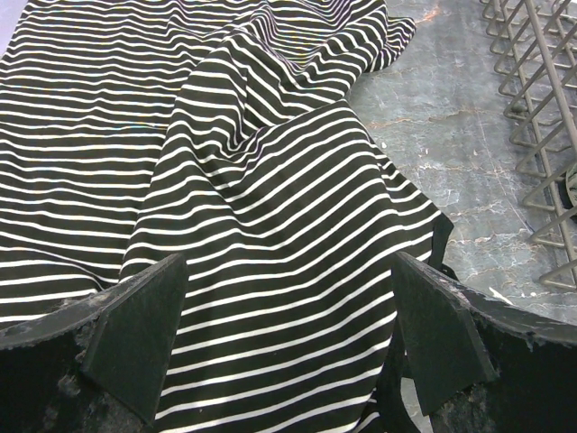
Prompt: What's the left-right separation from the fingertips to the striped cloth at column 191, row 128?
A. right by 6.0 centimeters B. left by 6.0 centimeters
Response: B. left by 6.0 centimeters

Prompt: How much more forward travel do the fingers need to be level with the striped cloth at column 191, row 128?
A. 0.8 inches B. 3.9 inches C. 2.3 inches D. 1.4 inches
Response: B. 3.9 inches

